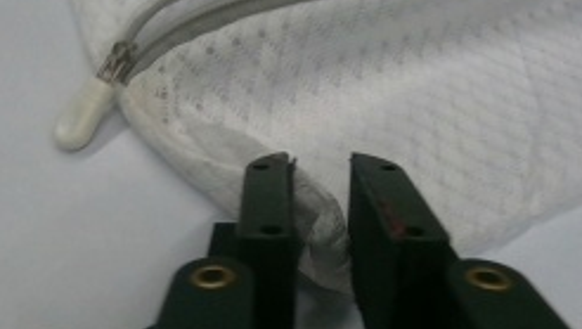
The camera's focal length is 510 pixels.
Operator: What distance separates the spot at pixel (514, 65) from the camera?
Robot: ~0.15 m.
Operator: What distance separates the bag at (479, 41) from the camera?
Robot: ~0.16 m.
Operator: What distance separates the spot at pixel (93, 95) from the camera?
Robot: ~0.12 m.
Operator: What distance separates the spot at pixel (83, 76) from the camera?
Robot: ~0.14 m.
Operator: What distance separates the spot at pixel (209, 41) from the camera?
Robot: ~0.14 m.
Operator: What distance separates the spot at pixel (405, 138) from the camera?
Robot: ~0.13 m.
